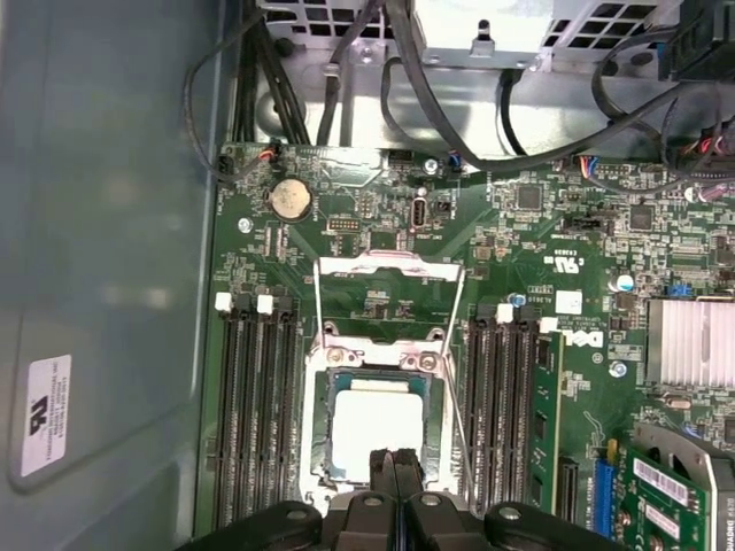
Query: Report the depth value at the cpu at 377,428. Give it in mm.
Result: 223
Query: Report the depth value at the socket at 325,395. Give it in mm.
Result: 231
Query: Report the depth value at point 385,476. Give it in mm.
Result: 136
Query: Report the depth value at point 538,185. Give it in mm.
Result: 235
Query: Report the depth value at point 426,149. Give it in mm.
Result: 238
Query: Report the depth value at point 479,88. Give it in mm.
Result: 252
